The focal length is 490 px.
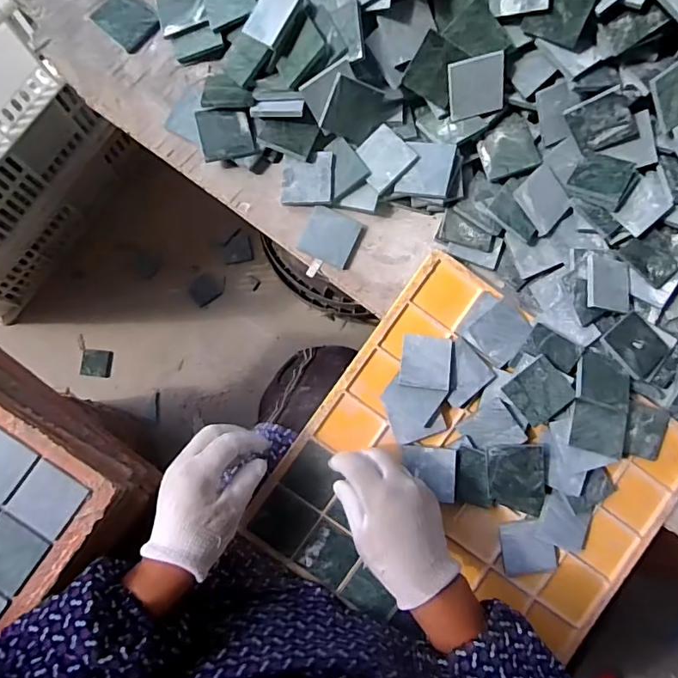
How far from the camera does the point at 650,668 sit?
0.887 meters

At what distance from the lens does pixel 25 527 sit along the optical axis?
413 millimetres

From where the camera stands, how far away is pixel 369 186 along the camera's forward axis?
47.7 centimetres

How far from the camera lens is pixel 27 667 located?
33.8 cm

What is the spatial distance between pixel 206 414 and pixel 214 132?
0.590m

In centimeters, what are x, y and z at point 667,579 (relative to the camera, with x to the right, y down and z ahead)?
(62.8, 46.0, 91.9)

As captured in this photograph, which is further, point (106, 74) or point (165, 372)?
point (165, 372)

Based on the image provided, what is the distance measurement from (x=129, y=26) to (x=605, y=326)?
55.0cm

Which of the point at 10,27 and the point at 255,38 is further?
the point at 10,27

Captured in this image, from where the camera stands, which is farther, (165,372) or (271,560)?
(165,372)

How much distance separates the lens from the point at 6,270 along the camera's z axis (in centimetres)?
84.6

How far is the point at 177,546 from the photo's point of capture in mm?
365

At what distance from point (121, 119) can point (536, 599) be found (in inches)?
24.13

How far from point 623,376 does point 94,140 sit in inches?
34.94

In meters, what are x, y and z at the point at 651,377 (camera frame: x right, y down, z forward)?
(0.300, 0.037, 0.468)

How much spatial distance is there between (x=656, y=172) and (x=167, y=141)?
47.7 centimetres

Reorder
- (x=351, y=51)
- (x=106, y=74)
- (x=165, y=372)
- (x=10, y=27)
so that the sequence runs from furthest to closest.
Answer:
(x=165, y=372)
(x=10, y=27)
(x=106, y=74)
(x=351, y=51)

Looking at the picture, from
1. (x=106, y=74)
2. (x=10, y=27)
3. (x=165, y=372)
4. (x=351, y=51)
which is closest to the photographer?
(x=351, y=51)

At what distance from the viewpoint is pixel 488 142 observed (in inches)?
18.98

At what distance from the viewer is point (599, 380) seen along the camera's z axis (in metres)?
0.438

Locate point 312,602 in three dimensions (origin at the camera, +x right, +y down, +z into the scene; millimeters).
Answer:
(-23, 234, 432)

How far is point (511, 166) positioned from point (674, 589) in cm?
92.4

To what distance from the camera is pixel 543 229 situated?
465 mm
